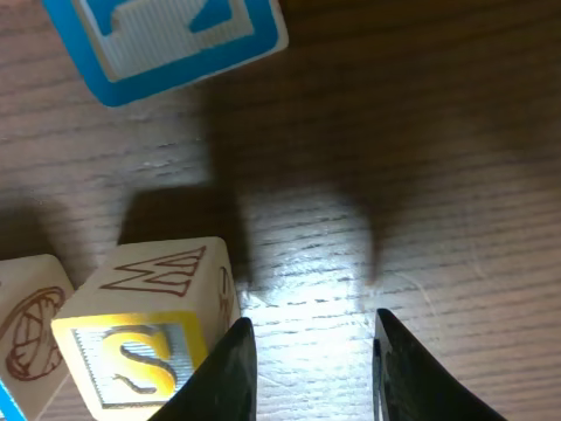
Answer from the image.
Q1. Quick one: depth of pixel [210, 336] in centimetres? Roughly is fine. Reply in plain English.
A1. Estimated at 8 cm.

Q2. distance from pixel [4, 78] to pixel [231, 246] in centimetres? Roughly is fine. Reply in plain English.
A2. Close to 6 cm.

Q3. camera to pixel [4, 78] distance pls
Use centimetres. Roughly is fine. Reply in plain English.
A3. Estimated at 9 cm.

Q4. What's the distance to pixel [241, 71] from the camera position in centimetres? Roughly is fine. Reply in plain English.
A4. 8 cm.

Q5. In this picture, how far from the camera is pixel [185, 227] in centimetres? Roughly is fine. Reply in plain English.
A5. Around 10 cm.

